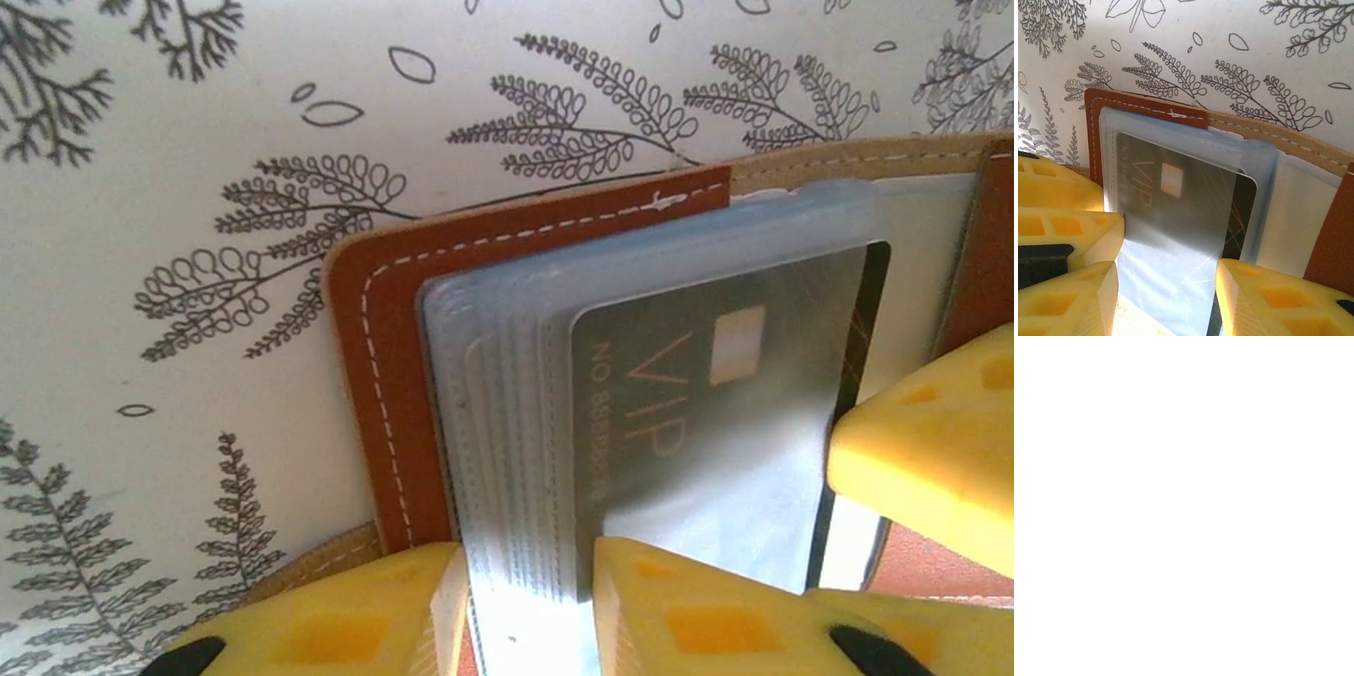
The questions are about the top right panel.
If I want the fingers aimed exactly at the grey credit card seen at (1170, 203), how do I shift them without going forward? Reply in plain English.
Centering the claw on the grey credit card seen at (1170, 203) means moving it 1 mm right and 18 mm up.

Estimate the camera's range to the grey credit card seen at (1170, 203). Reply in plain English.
The grey credit card seen at (1170, 203) lies at roughly 100 mm from the camera.

